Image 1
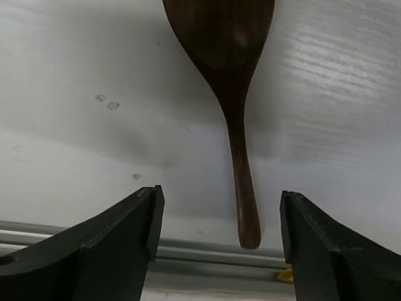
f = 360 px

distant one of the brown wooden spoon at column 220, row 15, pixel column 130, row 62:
pixel column 130, row 62
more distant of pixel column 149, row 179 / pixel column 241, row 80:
pixel column 149, row 179
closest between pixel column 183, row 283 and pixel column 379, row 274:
pixel column 379, row 274
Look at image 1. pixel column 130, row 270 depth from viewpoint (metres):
0.118
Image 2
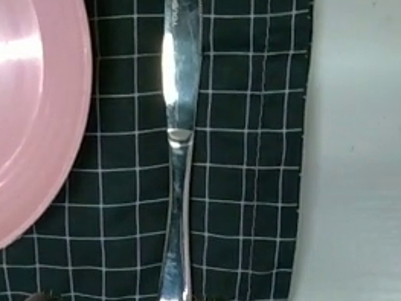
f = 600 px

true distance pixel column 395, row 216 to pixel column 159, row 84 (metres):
0.122
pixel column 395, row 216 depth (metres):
0.277
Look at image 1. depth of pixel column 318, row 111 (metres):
0.142
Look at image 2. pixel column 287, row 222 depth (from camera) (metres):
0.270
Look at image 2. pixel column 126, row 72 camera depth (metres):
0.265
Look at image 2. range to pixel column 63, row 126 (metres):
0.263
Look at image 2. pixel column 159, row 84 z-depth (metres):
0.267
